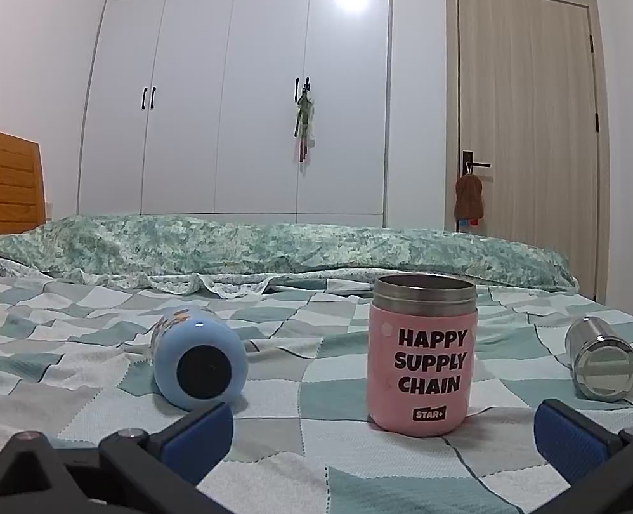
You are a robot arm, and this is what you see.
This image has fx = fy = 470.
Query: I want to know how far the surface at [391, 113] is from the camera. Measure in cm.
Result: Measured from the camera, the surface at [391, 113] is 230.0 cm away.
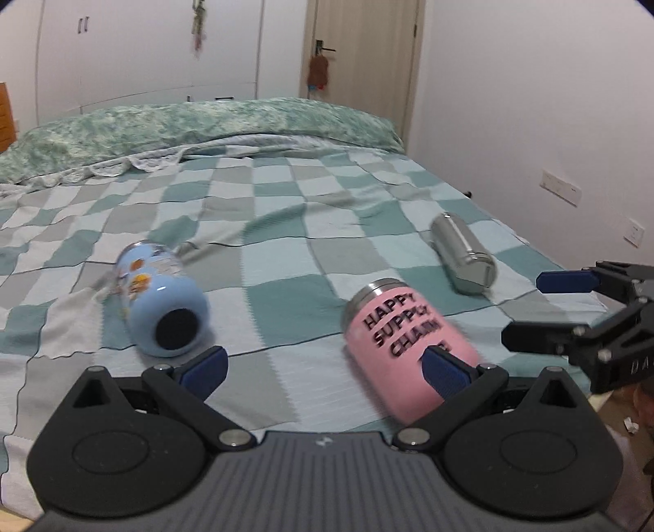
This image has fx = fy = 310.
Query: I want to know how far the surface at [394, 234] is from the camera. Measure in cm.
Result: Measured from the camera, the surface at [394, 234] is 51.0 cm away.
